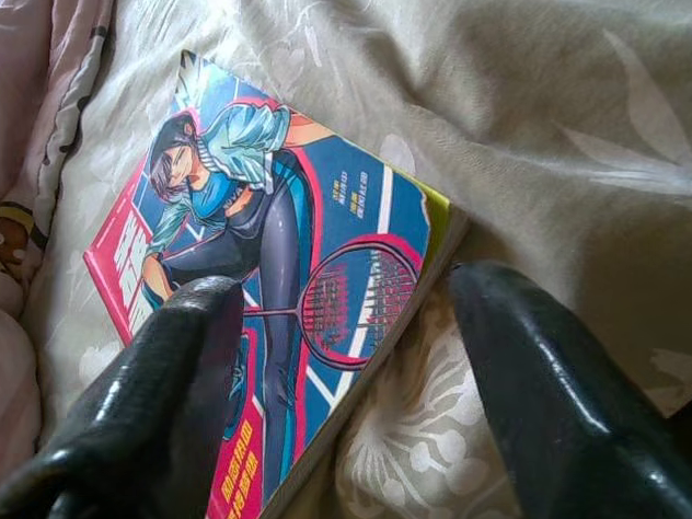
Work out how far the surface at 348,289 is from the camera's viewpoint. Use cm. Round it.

14 cm

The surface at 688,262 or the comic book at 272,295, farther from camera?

The comic book at 272,295

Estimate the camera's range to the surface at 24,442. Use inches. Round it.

10 in

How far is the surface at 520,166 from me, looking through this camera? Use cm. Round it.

12 cm

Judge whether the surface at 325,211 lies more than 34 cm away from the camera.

No

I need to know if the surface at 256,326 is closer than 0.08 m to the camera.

No

